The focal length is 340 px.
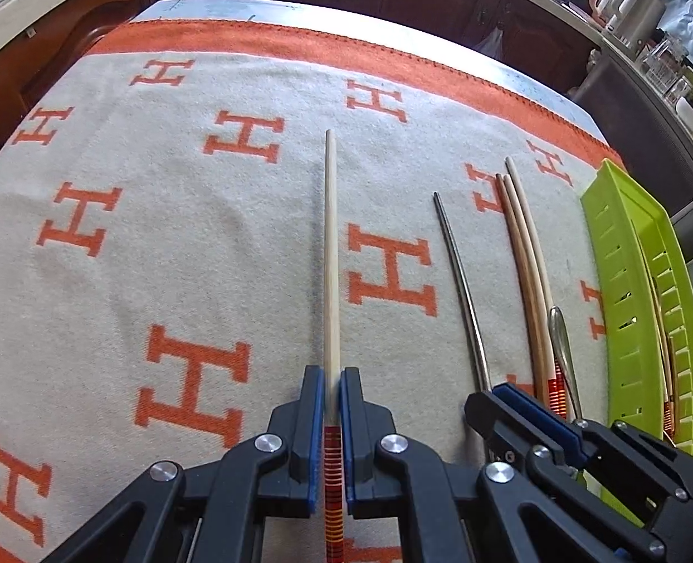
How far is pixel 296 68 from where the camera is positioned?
0.777 ft

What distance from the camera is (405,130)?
228 millimetres

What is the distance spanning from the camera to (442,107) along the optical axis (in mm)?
256

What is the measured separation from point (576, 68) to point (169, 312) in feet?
4.086

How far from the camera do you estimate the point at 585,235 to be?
0.770 ft

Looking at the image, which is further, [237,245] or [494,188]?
[494,188]

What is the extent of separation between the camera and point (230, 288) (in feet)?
0.487

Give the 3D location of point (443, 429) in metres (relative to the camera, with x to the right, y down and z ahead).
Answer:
(0.045, 0.068, 0.142)

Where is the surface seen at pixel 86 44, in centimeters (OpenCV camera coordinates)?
(-32.2, -30.0, 25.5)

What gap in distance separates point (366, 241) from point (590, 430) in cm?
14.4

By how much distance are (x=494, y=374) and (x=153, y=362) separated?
0.162 metres

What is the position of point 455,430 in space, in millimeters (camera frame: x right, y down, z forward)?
(51, 69, 144)

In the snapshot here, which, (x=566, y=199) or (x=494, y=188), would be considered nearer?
(x=494, y=188)

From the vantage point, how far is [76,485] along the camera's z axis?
0.091m

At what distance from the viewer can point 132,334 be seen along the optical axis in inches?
5.03

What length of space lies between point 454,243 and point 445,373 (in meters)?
0.074

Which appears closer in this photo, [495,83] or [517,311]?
[517,311]

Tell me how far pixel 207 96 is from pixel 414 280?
0.187m

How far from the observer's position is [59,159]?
0.154 metres

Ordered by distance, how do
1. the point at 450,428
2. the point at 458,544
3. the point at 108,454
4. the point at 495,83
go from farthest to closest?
the point at 495,83 > the point at 450,428 > the point at 108,454 > the point at 458,544

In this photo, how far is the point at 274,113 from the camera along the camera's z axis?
20.6cm

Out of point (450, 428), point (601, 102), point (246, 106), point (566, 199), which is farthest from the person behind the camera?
point (601, 102)

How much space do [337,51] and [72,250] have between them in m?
0.271
